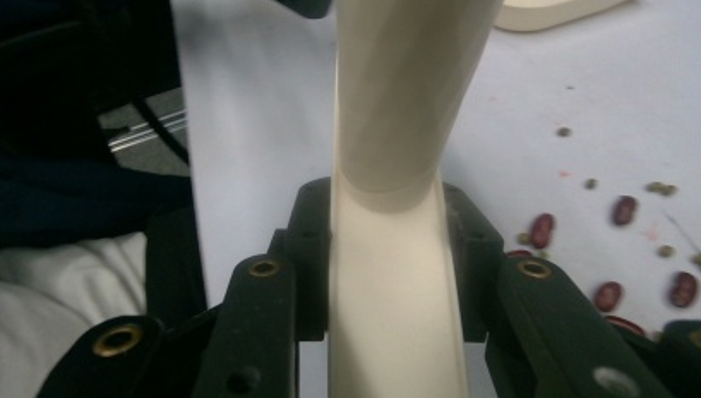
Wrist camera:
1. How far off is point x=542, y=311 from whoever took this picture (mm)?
approx. 61mm
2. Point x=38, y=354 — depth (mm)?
approx. 195mm
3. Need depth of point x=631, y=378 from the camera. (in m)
approx. 0.049m
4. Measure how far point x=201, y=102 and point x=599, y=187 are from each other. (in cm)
approx. 23.6cm
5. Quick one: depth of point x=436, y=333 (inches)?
approx. 2.9in
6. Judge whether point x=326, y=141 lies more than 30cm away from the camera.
no
